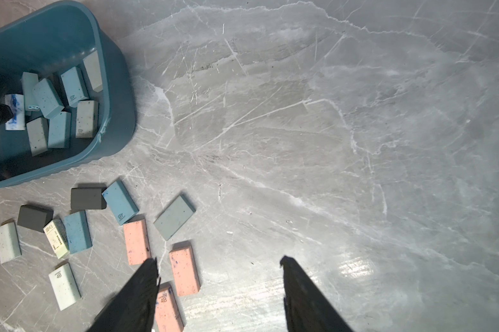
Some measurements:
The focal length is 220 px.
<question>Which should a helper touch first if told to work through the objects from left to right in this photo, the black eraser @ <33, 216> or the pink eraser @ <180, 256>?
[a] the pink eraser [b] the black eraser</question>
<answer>[b]</answer>
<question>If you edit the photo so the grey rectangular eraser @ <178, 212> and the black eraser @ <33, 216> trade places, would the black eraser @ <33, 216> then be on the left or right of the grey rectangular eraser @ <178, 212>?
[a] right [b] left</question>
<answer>[a]</answer>
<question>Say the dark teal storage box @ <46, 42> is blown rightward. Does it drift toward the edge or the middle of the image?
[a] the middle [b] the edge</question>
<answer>[a]</answer>
